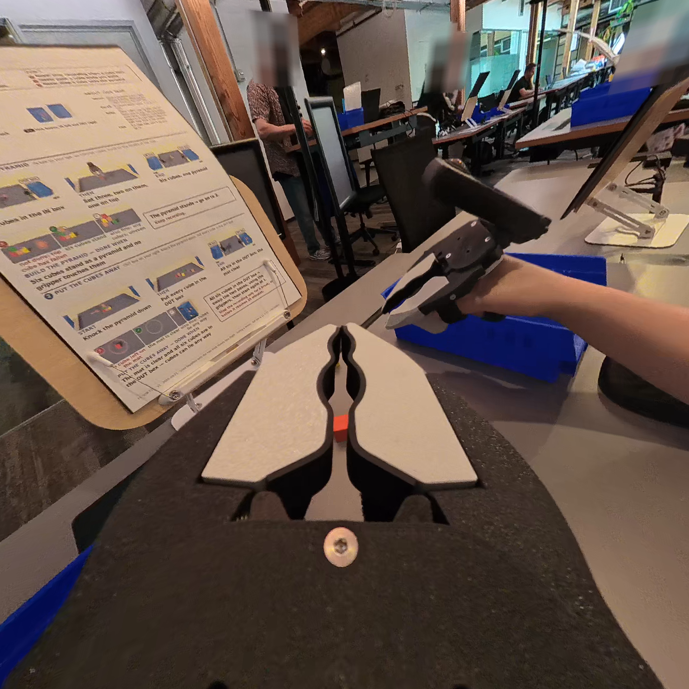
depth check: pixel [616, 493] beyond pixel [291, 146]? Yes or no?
No

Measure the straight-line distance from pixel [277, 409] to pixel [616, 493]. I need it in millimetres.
378

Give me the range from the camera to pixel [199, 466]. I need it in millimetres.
66

